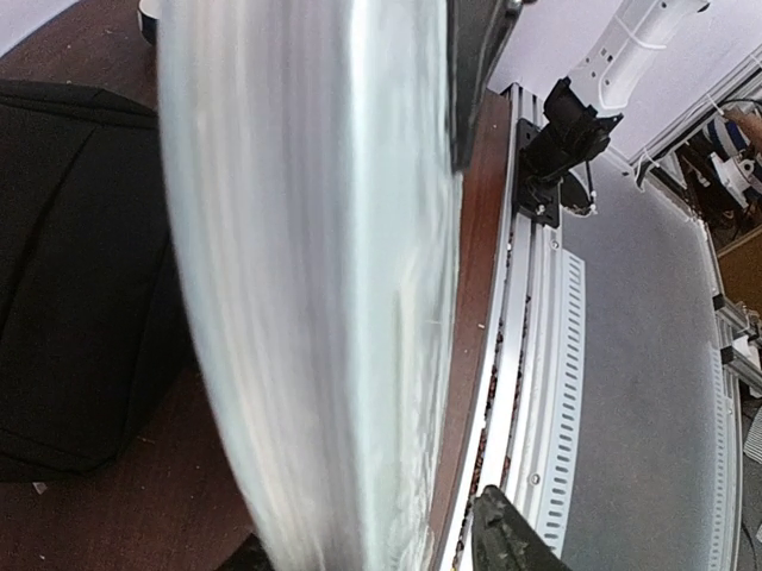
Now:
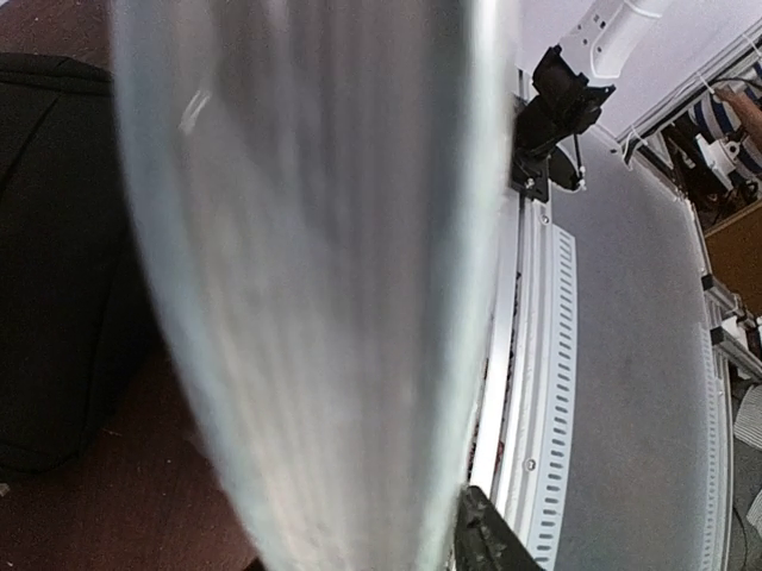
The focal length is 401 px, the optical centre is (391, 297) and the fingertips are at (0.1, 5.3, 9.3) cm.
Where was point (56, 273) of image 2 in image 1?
[96, 295]
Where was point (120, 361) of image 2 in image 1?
[158, 375]
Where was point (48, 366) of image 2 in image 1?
[89, 380]
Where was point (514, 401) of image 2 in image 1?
[521, 419]
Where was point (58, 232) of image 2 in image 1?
[97, 258]
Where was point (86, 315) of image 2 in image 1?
[125, 335]
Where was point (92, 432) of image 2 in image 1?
[129, 438]
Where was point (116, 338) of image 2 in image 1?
[153, 355]
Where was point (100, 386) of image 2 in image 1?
[139, 397]
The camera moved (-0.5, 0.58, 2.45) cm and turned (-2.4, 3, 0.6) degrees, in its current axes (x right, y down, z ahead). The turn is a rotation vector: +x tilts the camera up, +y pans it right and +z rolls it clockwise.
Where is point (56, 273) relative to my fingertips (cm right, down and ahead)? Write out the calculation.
In image 1: (96, 295)
Lens distortion: too large to triangulate
Depth by eye ~ 18.0 cm
Right of the camera ~ -19.9 cm
Down from the camera ~ -1.5 cm
From the fingertips = (right, down, depth) - fingertips = (-19.9, -1.5, 18.0) - (0.1, 5.3, 9.3) = (-20.0, -6.8, 8.7) cm
Between the fingers? no
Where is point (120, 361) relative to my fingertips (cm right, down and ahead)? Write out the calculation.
In image 1: (158, 375)
Lens distortion: too large to triangulate
Depth by eye ~ 19.3 cm
Right of the camera ~ -15.6 cm
Down from the camera ~ 3.7 cm
From the fingertips = (right, down, depth) - fingertips = (-15.6, 3.7, 19.3) - (0.1, 5.3, 9.3) = (-15.7, -1.6, 10.0) cm
Between the fingers? no
